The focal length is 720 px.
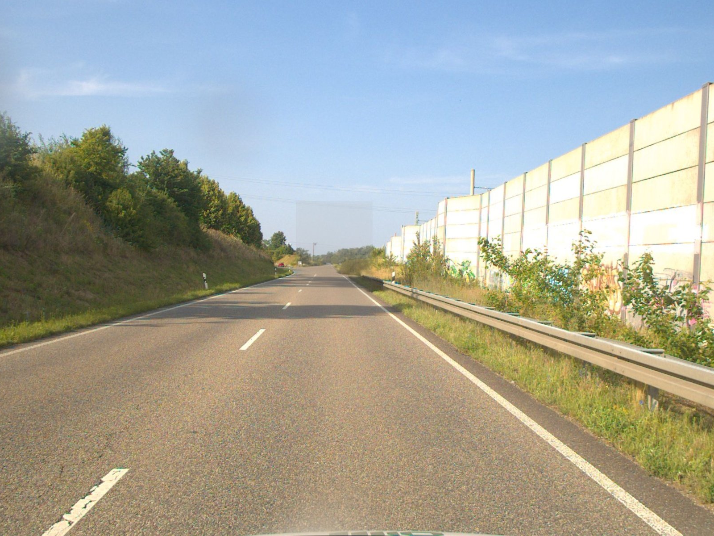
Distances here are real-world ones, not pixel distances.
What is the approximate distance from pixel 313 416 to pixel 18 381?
13.7 ft

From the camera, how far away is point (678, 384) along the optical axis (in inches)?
260

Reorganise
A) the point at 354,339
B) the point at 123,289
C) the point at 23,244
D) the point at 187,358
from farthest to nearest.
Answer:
the point at 123,289, the point at 23,244, the point at 354,339, the point at 187,358

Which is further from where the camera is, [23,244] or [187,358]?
[23,244]

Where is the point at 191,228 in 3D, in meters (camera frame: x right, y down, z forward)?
(-14.53, -3.34, 62.93)

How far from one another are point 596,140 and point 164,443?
25149 millimetres

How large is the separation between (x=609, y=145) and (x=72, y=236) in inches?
909

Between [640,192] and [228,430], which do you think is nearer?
[228,430]

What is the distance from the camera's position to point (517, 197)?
40952 millimetres

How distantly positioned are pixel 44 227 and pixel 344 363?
23.1 metres

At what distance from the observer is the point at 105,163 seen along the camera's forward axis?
43.6m

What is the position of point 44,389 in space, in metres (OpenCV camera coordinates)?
(-3.74, 1.39, 8.60)

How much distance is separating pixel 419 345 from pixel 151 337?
5.50 metres

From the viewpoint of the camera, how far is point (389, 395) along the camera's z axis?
8621 mm

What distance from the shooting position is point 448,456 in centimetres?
593

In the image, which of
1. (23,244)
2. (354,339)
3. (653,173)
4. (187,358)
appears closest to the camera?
(187,358)

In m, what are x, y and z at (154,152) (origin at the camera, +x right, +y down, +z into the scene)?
(-17.41, -9.38, 61.52)

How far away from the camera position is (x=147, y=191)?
181 feet

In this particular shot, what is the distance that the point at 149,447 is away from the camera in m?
5.99

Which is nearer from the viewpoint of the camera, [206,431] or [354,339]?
[206,431]

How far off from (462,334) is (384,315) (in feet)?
25.5

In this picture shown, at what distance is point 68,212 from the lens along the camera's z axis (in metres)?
36.2

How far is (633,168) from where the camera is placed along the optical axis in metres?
24.2
